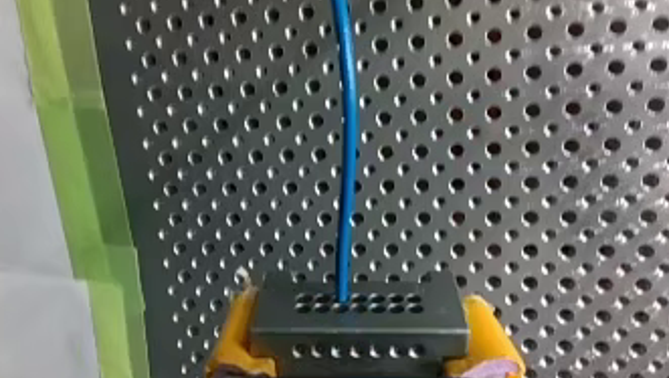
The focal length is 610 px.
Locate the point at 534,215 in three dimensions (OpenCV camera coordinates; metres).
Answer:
(0.114, 0.015, 0.343)

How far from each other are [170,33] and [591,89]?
237 mm

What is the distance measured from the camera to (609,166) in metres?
0.324

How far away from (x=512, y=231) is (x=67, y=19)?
294 millimetres

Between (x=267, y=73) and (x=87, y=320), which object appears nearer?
(x=267, y=73)

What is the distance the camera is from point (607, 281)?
0.342m

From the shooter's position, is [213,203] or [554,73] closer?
[554,73]

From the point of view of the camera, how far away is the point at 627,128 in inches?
12.59

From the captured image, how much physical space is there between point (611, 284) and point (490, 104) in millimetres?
124

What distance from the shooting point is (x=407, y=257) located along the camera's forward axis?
36.4 cm

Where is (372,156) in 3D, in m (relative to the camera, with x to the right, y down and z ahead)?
(0.022, -0.019, 0.354)

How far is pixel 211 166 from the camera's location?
1.247 feet

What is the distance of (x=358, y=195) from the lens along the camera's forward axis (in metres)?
0.362

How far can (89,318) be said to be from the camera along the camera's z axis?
1.422ft

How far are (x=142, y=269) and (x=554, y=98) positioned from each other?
0.280 meters

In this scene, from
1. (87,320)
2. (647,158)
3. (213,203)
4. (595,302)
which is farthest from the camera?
(87,320)

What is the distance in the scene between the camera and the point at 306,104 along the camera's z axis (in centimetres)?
35.6
